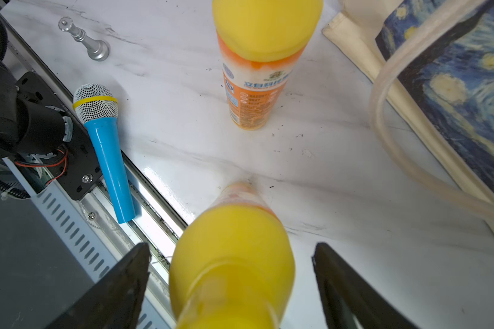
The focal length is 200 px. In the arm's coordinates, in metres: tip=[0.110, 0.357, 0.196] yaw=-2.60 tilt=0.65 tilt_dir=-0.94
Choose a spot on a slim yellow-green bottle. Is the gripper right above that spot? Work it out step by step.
Slim yellow-green bottle: at (208, 263)
Spot straight below the gripper: (240, 207)
Gap right in the picture ≈ -0.007 m
Gap up in the picture ≈ 0.006 m, after correcting for the viewing angle (in raw pixels, the point is below the landing spot)
Picture right, in the arm's axes = (cos(yaw), sin(yaw)) = (cos(-2.60), sin(-2.60)) = (-0.857, -0.516)
Picture up, in the arm's axes = (-sin(yaw), cos(yaw)) = (0.516, -0.857)
Move = gap right × picture right + gap up × picture up = -0.007 × (-0.857, -0.516) + 0.006 × (0.516, -0.857) = (0.009, -0.002) m
Target = tip + move = (0.110, 0.357) + (0.009, -0.002) = (0.119, 0.355) m
Length of the move = √(0.009² + (-0.002)²) = 0.009 m
Lined up (within 0.02 m)? 0.009 < 0.02, so yes
